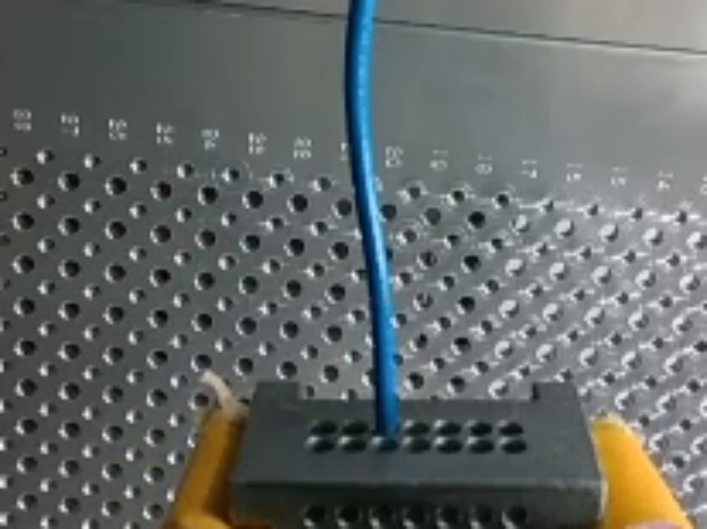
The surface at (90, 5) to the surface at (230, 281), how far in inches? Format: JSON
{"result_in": 5.1}
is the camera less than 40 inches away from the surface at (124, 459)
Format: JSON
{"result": true}
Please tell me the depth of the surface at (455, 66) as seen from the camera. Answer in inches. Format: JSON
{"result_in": 17.2}
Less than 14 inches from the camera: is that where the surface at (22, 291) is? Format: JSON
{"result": false}
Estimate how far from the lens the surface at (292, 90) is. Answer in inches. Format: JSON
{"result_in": 17.4}
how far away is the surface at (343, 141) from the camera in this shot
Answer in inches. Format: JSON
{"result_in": 17.6}
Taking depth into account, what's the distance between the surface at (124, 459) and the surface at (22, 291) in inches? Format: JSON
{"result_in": 3.6}
